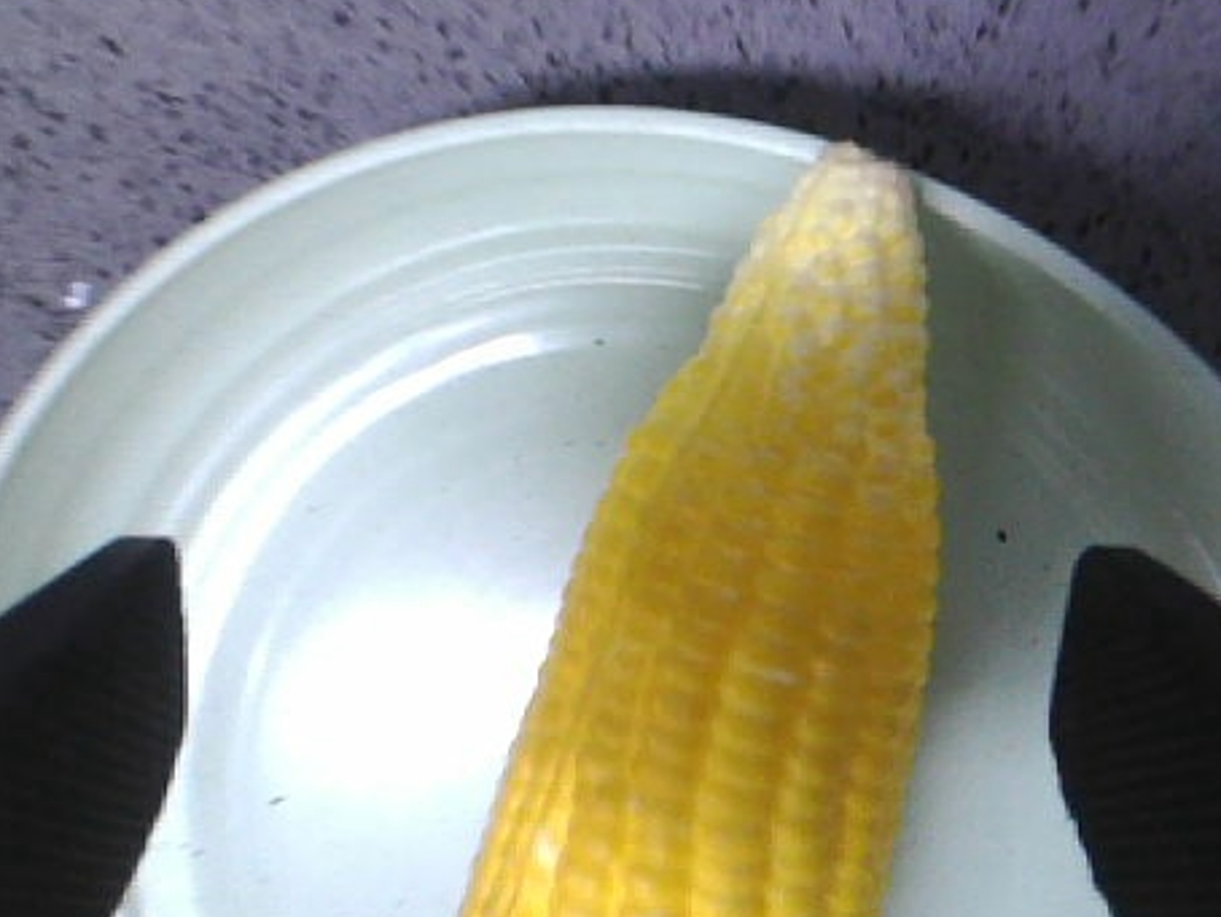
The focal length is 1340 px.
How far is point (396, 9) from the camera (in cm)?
19.6
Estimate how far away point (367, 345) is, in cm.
18.4
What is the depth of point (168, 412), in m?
0.186
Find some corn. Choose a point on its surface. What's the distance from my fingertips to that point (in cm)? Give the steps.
Where the fingertips would meet: at (649, 637), depth ≈ 12.0 cm
Corn: at (697, 813), depth ≈ 13.6 cm
Forward = object depth − fingertip depth = 13.6 − 12.0 = 1.6 cm
Right of the fingertips ≈ 0.5 cm
Down from the fingertips ≈ 2.2 cm
Straight-line distance = √(forward² + right² + down²) = √(1.6² + 0.5² + 2.2²) = 2.8 cm
